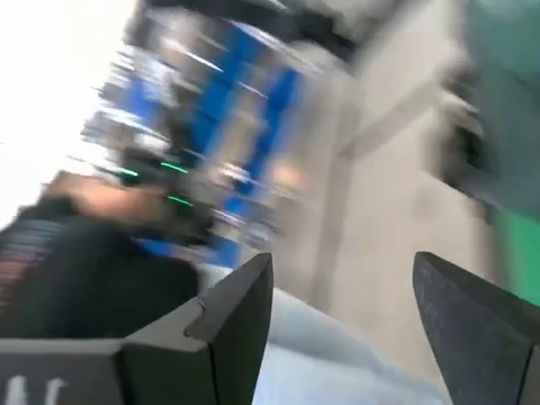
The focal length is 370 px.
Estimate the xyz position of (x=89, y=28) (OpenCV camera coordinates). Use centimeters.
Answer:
(-133.3, -129.3, 286.3)

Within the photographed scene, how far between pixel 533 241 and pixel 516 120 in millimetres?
98

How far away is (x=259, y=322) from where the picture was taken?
87 millimetres

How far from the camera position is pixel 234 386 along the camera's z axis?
2.81 inches

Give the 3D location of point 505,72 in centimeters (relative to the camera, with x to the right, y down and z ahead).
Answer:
(20.2, -11.2, 29.5)

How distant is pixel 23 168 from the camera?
283.2cm

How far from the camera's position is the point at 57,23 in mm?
2827

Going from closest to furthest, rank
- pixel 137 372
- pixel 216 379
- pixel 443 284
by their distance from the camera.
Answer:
pixel 137 372, pixel 216 379, pixel 443 284

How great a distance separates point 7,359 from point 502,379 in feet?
0.240

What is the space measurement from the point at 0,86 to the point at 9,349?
3.421 m

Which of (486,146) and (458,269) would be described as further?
(486,146)

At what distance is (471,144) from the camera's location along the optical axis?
0.884ft

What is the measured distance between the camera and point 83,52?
2.864m

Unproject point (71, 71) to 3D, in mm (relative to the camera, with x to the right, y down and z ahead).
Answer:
(-1459, -970, 2859)

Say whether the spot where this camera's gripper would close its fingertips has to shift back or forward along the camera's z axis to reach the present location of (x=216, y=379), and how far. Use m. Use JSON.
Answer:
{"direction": "back", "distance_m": 0.045}

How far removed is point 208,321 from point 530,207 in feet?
0.791

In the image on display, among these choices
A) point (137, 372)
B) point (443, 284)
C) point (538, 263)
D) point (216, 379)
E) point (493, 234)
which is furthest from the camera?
point (493, 234)

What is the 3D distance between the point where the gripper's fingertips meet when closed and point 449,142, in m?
0.229

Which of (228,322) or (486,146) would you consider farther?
(486,146)

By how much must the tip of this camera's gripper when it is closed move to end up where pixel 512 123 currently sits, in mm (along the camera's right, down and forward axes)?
(165, -81, 157)

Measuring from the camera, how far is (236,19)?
0.762m

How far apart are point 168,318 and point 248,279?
2.3 cm

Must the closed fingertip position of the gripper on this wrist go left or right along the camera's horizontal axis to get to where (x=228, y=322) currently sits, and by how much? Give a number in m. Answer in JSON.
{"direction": "left", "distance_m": 0.029}

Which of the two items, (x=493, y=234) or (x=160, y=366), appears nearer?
(x=160, y=366)

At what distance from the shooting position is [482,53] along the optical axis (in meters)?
0.296

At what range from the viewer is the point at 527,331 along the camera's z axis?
2.24 inches
